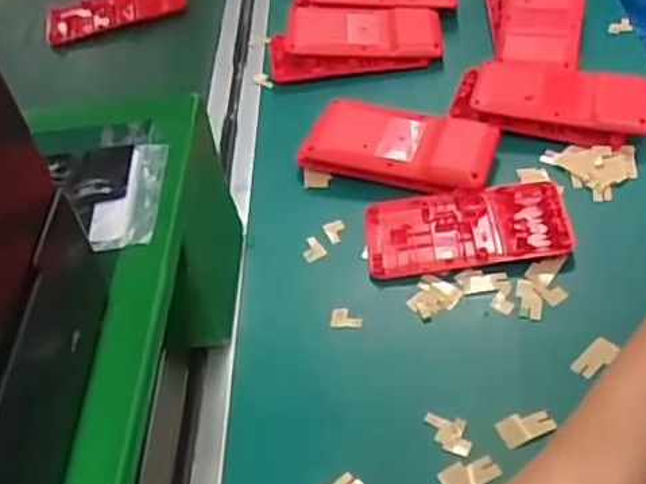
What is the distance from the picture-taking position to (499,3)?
608mm

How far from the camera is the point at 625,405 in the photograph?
282mm

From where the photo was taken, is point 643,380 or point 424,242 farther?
point 424,242

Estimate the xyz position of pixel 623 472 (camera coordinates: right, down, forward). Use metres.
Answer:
(0.110, 0.084, 0.266)

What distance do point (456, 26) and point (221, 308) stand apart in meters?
0.348

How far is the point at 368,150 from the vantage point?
1.644 ft

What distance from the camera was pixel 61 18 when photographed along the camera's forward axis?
712mm

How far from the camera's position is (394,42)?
1.916 feet

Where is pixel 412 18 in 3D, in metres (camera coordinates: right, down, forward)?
(0.073, -0.179, 0.600)

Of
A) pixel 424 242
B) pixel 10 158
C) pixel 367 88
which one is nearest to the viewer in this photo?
pixel 10 158

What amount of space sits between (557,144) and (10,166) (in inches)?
13.91

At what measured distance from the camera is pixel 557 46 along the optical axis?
1.800 ft

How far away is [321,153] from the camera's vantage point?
1.633 ft

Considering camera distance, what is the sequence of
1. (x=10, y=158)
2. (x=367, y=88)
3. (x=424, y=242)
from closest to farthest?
(x=10, y=158), (x=424, y=242), (x=367, y=88)

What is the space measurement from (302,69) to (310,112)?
36 mm

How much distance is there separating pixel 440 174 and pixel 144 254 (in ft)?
0.686

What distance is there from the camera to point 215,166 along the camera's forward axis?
1.414 feet

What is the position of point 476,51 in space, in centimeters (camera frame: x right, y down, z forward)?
(13.2, -16.1, 62.8)

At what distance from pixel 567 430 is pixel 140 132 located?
0.815ft

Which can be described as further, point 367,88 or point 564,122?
point 367,88

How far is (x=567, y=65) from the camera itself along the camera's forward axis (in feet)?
1.750

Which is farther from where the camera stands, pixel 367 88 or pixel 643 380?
pixel 367 88

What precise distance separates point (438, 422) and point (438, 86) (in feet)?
0.994
